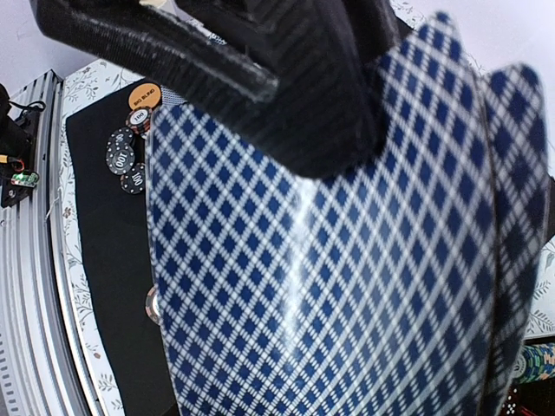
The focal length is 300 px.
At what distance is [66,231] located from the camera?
298mm

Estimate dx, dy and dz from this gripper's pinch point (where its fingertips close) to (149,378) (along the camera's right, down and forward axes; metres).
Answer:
(-0.125, 0.111, 0.137)

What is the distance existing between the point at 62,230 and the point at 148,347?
0.614 ft

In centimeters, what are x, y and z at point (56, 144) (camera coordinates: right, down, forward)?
(-34.2, -9.6, 36.0)

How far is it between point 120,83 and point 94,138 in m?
0.118

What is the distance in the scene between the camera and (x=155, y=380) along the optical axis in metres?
0.229

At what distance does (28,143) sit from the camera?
0.345 m

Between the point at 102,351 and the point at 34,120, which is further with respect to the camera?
the point at 34,120

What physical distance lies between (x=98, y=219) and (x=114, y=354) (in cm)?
15.2

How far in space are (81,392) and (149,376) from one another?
0.104 meters

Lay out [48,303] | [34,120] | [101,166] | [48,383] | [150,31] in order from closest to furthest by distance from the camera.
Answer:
[150,31]
[48,383]
[48,303]
[101,166]
[34,120]

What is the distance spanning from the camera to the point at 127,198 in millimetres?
310

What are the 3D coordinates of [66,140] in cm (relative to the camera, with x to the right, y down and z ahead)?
(-31.9, -9.8, 35.7)

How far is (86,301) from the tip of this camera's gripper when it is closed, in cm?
27.7

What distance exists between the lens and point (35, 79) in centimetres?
44.4

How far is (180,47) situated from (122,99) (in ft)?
1.320

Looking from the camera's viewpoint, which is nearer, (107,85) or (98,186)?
(98,186)

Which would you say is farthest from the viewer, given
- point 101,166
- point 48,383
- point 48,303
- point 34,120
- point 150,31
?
point 34,120

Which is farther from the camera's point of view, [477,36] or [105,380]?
[477,36]

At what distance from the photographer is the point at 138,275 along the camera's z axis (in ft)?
0.898

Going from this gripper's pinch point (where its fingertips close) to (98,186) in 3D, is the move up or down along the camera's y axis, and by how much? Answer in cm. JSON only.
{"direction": "up", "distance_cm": 7.6}

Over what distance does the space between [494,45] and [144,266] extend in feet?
2.013

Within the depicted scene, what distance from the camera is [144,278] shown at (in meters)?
0.272

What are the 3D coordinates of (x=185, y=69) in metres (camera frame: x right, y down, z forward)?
(-0.017, -0.025, 0.049)

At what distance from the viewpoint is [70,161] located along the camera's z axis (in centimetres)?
34.0

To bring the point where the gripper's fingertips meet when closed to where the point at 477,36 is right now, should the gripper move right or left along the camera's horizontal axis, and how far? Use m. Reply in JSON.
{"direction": "right", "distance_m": 0.350}

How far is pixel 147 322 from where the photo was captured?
9.98 inches
